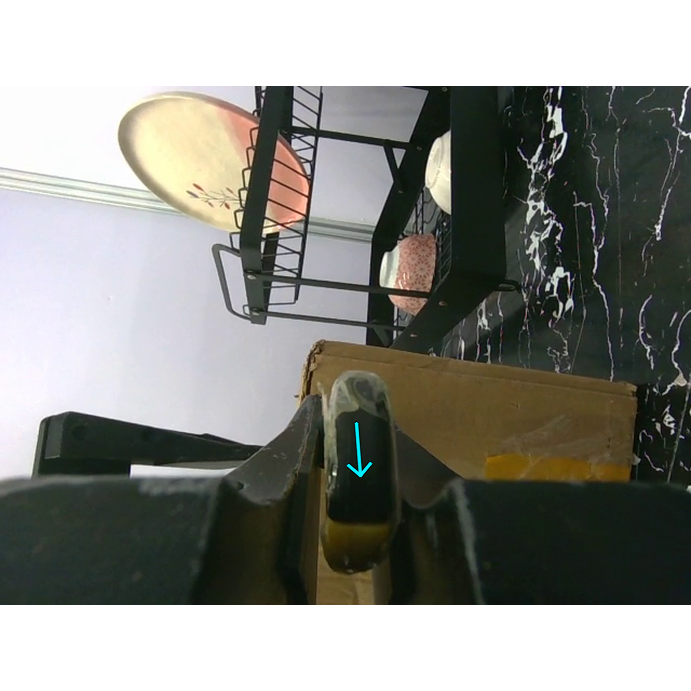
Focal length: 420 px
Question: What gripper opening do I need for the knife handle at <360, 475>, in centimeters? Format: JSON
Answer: {"result_cm": 1.2}

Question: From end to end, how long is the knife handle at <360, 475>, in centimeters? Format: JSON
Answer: {"result_cm": 3.6}

